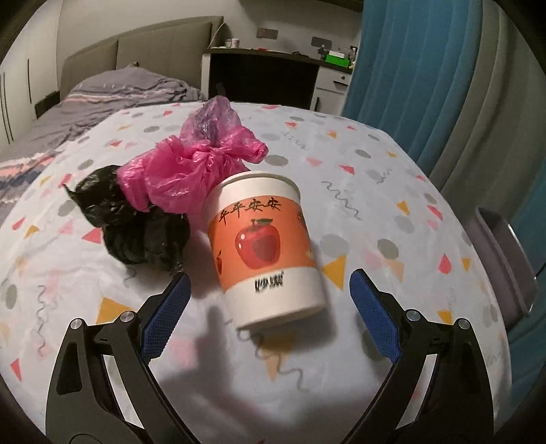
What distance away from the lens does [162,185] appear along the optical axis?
0.325 ft

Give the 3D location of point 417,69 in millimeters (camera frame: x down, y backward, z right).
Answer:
(-532, -452, 531)

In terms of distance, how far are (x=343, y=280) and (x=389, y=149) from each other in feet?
1.310

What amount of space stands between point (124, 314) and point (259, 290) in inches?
2.49

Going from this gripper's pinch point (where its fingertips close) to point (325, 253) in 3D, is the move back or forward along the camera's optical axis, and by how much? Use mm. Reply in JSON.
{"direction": "forward", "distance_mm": 46}

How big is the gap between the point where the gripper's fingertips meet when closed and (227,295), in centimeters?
3.7

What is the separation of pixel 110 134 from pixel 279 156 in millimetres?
354

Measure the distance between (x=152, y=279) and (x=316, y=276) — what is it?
119 mm

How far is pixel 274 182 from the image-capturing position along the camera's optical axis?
0.414ft

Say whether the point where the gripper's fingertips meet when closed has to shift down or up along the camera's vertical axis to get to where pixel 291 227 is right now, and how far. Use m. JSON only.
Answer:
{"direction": "up", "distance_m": 0.030}

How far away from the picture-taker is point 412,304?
14.5 cm

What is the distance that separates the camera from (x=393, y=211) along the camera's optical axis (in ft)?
0.783

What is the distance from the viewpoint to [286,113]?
0.452m

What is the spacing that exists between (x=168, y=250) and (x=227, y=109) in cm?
11.4

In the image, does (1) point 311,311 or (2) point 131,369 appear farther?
(1) point 311,311

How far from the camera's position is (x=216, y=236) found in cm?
11.2

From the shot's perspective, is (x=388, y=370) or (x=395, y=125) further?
(x=395, y=125)

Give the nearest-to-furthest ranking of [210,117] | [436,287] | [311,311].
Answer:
[311,311], [210,117], [436,287]

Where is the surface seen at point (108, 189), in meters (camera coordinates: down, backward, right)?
(-0.019, -0.104, -0.105)

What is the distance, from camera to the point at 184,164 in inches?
4.27

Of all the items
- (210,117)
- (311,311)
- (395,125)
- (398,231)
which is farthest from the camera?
(395,125)

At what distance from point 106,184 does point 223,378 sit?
5.65 inches

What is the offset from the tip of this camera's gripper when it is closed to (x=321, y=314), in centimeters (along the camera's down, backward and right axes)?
(3.6, -0.6, 3.8)

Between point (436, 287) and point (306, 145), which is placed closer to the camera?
point (436, 287)

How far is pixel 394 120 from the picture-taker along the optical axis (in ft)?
2.162

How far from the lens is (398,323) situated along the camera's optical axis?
0.063m

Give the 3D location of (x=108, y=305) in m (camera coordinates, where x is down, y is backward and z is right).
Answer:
(0.066, -0.110, -0.122)
